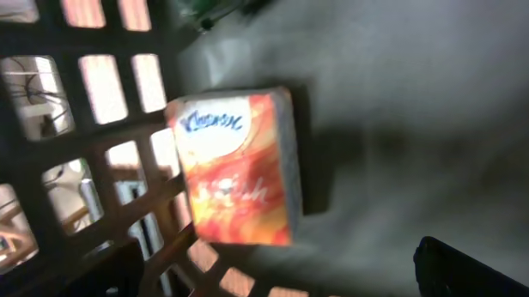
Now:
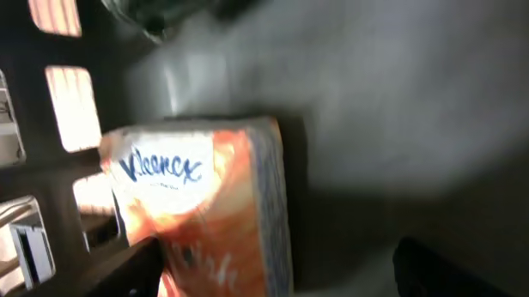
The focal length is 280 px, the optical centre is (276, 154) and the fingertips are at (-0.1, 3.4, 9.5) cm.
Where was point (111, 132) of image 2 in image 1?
[174, 100]
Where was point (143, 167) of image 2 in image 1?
[200, 123]
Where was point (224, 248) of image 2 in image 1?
[256, 174]
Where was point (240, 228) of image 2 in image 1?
[267, 160]
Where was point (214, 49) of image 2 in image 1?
[241, 37]
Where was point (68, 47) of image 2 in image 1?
[144, 40]
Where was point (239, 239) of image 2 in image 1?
[266, 168]
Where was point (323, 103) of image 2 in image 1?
[319, 74]
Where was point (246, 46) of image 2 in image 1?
[264, 34]
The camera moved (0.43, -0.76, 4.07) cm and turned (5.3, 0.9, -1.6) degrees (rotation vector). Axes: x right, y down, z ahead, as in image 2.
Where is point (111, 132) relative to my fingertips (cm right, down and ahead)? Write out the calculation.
Same point in image 1: (174, 100)
Lens distortion: small
Corrected for the turn = (174, 100) rotated by (-5.3, -0.9, 1.6) degrees = (172, 123)
Disparity in x = 172 - 111 = 61 px
Pixels from centre = 172 - 276 = -104 px
Depth = (focal length * move right - pixels from centre * move ahead) / disparity = (280 * 0.43 - (-104) * 4.07) / 61 = (120.4 - (-423.28)) / 61 = 543.68 / 61 = 8.9 cm
Right of the camera = (x - centre x) * depth / focal length = (111 - 276) * 8.9 / 280 = -5.2 cm
Down from the camera = (y - centre y) * depth / focal length = (132 - 154) * 8.9 / 280 = -0.7 cm
Offset = (right, down, depth) - fingertips = (-5.2, -0.7, 8.9) - (-0.1, 3.4, 9.5) = (-5.1, -4.1, -0.6) cm
Is that point where the fingertips would close? no
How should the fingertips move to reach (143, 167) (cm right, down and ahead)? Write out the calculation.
Same point in image 1: (200, 123)
Lens distortion: small
Corrected for the turn = (200, 123) rotated by (-5.3, -0.9, 1.6) degrees = (196, 147)
Disparity in x = 196 - 143 = 53 px
Pixels from centre = 196 - 276 = -80 px
Depth = (focal length * move right - pixels from centre * move ahead) / disparity = (280 * 0.43 - (-80) * 4.07) / 53 = (120.4 - (-325.6)) / 53 = 446 / 53 = 8.4 cm
Right of the camera = (x - centre x) * depth / focal length = (143 - 276) * 8.4 / 280 = -4.0 cm
Down from the camera = (y - centre y) * depth / focal length = (167 - 154) * 8.4 / 280 = 0.4 cm
Offset = (right, down, depth) - fingertips = (-4.0, 0.4, 8.4) - (-0.1, 3.4, 9.5) = (-3.9, -3.0, -1.1) cm
Is that point where the fingertips would close? no
